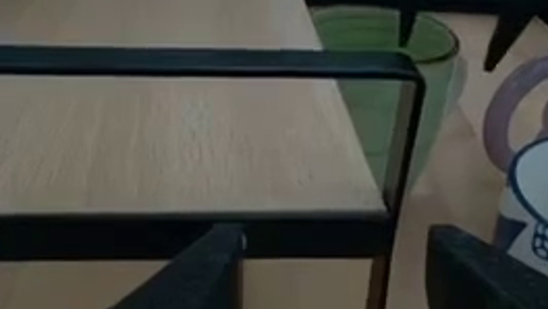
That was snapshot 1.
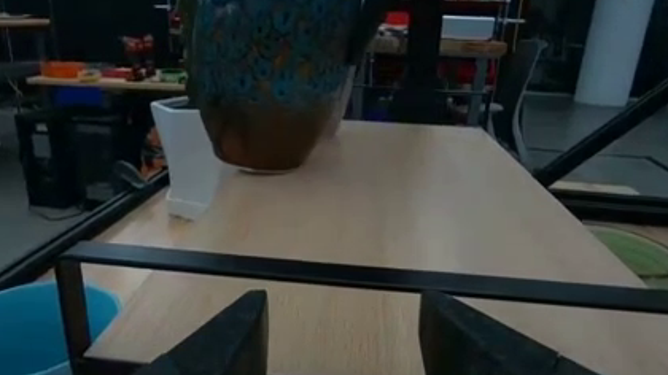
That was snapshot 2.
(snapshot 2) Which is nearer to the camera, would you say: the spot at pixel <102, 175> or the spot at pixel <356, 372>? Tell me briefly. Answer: That's the spot at pixel <356, 372>.
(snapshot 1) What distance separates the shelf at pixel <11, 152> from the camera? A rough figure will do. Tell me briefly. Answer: It's 154 millimetres away.
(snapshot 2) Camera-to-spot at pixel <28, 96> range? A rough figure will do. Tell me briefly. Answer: Approximately 3796 millimetres.
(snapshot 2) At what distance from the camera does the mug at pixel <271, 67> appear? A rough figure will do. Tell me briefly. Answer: About 297 millimetres.
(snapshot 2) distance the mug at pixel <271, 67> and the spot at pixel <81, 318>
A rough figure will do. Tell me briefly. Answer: About 189 millimetres apart.
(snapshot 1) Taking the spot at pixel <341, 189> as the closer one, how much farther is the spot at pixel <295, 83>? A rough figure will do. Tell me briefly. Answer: Roughly 44 millimetres farther from the camera.
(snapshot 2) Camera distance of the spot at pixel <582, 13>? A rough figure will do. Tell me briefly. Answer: I'd say 5053 millimetres.
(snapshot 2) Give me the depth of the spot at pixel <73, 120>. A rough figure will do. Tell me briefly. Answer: Depth: 3045 millimetres.
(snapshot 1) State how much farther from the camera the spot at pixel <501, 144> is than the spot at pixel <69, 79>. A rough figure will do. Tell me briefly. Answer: 202 millimetres.
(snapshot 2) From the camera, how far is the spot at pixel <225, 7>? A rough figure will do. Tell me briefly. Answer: 289 millimetres.
